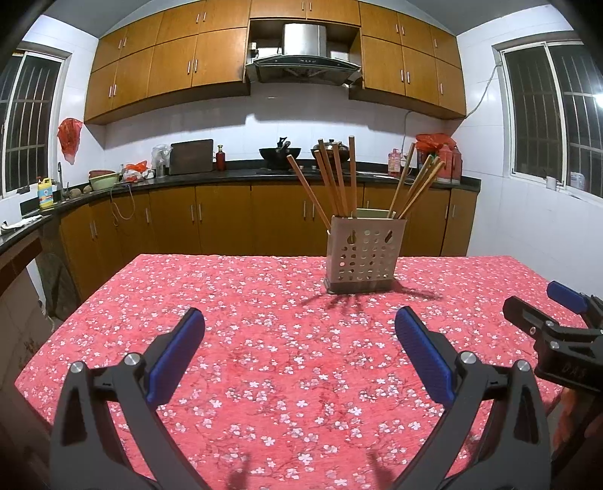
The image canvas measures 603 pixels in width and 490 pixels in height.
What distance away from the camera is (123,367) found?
5.5cm

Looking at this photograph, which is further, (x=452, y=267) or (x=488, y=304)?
(x=452, y=267)

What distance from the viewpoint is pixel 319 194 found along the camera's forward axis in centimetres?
149.6

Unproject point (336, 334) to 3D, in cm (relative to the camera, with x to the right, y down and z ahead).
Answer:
(5.1, 12.5, 31.0)

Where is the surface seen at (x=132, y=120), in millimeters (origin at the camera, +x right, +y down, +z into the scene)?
(-1671, -1248, 1591)

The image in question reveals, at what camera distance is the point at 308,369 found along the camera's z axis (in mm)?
249

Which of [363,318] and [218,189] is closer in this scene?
[363,318]

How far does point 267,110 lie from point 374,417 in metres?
2.111

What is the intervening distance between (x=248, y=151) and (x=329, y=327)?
1.867 m

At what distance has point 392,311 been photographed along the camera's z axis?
35.8cm

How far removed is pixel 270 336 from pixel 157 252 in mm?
1583

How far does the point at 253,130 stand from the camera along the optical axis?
1.805 m

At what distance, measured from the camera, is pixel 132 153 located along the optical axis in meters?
1.706

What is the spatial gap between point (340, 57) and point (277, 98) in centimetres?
75.0

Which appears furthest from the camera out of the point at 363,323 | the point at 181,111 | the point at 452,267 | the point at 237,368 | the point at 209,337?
the point at 181,111

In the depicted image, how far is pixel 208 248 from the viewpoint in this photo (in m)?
1.542

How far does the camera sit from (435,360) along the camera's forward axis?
0.228ft

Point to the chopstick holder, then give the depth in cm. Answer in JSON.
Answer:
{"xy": [364, 253], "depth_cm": 38.8}
